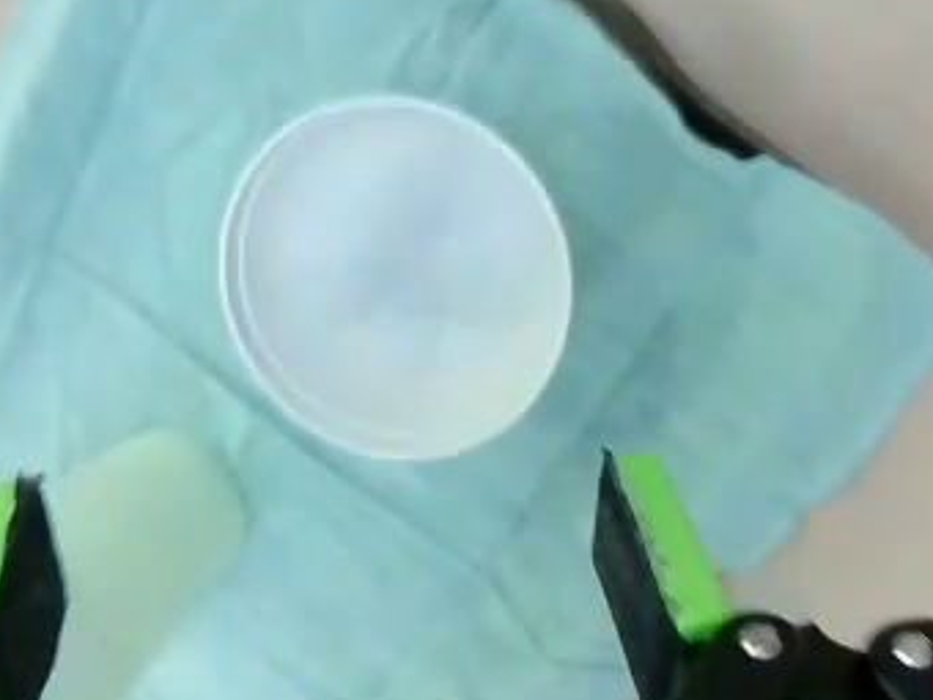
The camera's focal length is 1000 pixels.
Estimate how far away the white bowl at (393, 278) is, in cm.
31.8
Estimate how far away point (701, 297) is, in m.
0.321
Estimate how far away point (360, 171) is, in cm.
34.0
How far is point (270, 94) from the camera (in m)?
0.358
